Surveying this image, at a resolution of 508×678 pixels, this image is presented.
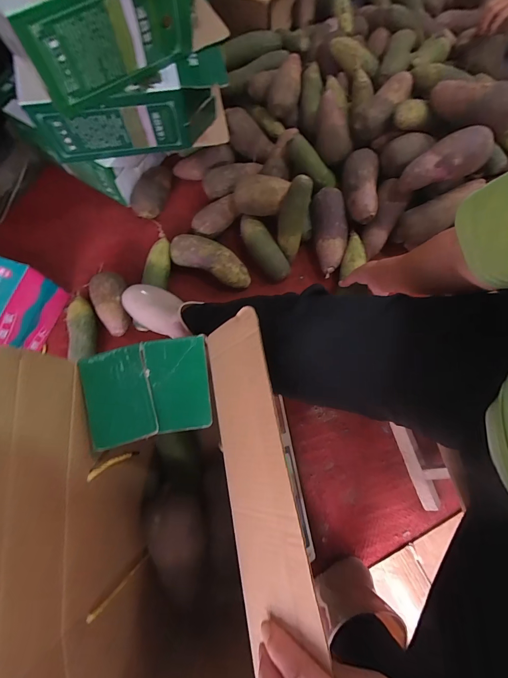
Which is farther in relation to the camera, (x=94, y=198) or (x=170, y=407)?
(x=94, y=198)

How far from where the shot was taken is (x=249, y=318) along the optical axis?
0.244 metres

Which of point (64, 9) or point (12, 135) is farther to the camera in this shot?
point (12, 135)

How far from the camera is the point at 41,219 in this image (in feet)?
2.491

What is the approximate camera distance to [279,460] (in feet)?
0.705

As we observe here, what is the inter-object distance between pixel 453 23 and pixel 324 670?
136.0cm

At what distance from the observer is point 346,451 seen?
24.90 inches

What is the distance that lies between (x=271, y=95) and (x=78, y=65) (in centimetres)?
41.7

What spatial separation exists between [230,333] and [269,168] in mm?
612

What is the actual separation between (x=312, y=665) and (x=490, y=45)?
1.191 m

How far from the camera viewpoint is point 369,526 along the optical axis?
23.74 inches

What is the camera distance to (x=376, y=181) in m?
0.661

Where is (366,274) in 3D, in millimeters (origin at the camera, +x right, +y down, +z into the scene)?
(218, -125, 598)

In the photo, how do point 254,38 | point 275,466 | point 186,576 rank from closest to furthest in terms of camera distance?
point 275,466 < point 186,576 < point 254,38

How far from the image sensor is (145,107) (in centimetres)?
56.9

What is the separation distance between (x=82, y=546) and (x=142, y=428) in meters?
0.135

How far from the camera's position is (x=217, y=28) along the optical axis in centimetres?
59.2

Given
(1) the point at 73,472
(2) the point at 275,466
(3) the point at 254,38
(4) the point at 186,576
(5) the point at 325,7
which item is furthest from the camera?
(5) the point at 325,7

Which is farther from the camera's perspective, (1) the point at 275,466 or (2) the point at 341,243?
(2) the point at 341,243

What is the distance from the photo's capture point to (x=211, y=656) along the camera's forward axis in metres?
0.387

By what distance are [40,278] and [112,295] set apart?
0.134m

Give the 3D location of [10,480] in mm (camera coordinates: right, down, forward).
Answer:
(-183, 106, 232)

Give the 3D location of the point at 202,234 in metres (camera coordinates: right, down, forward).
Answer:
(-0.118, -0.240, 0.710)
